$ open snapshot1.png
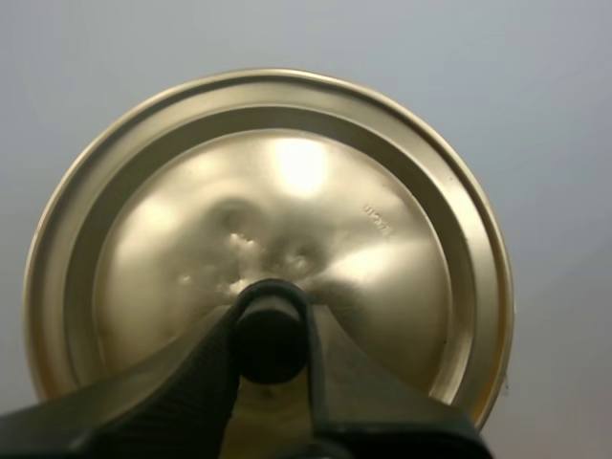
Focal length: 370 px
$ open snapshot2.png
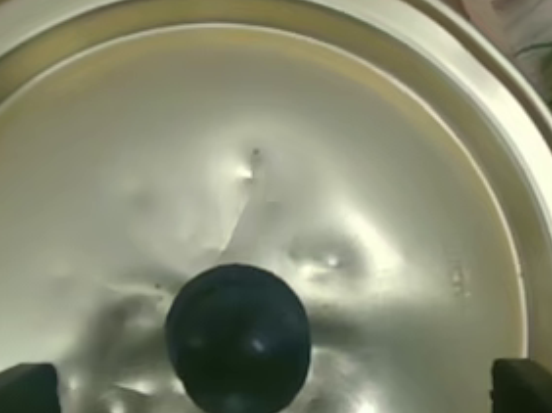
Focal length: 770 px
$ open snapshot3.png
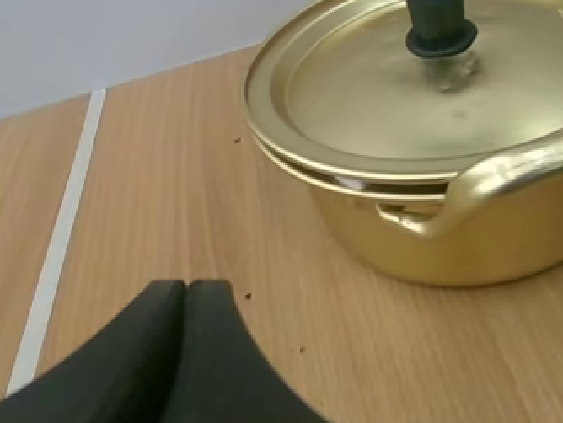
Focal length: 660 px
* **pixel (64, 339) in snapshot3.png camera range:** 304 millimeters
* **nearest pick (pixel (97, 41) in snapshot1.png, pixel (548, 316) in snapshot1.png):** Pixel (97, 41) in snapshot1.png
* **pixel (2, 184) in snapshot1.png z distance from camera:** 355 millimeters
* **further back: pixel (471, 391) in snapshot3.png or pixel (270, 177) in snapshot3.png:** Pixel (270, 177) in snapshot3.png
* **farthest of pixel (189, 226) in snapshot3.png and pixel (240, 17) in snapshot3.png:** Pixel (240, 17) in snapshot3.png
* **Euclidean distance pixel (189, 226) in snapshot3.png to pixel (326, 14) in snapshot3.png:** 128 millimeters
